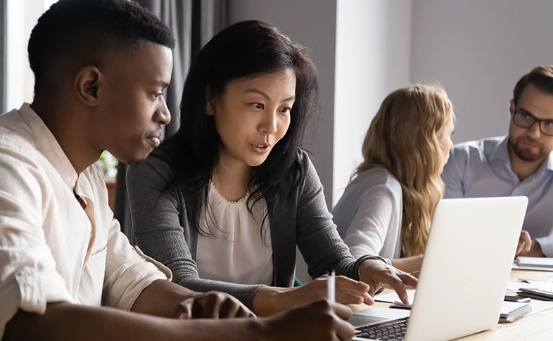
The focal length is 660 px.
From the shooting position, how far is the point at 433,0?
12.5ft

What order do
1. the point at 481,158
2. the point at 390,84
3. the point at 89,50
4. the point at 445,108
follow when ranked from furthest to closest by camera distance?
the point at 390,84
the point at 481,158
the point at 445,108
the point at 89,50

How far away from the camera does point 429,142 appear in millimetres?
2348

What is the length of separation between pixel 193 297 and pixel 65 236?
26 cm

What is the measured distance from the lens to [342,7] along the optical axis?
334 cm

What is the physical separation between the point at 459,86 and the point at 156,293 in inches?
112

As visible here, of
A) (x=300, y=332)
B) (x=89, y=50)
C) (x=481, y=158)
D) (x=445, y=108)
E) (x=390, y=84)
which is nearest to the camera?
(x=300, y=332)

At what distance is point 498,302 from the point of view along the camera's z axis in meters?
1.32

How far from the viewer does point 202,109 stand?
1.78m

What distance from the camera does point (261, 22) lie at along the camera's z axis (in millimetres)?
1763

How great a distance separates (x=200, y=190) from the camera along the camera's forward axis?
1781mm

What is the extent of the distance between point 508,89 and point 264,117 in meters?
2.28

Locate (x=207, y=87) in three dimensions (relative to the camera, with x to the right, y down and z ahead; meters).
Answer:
(-0.18, -0.22, 1.78)

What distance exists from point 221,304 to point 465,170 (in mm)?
2238

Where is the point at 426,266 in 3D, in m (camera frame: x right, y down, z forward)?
(0.25, 0.16, 1.10)

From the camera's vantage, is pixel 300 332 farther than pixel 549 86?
No

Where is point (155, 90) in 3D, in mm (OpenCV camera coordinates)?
(-205, -135, 1118)

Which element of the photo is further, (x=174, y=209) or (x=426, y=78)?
(x=426, y=78)

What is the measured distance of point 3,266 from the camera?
77 centimetres

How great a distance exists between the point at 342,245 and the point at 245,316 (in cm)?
88

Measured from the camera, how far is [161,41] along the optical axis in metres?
1.15

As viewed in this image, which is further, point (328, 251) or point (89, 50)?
point (328, 251)

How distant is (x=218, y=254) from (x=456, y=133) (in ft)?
7.55
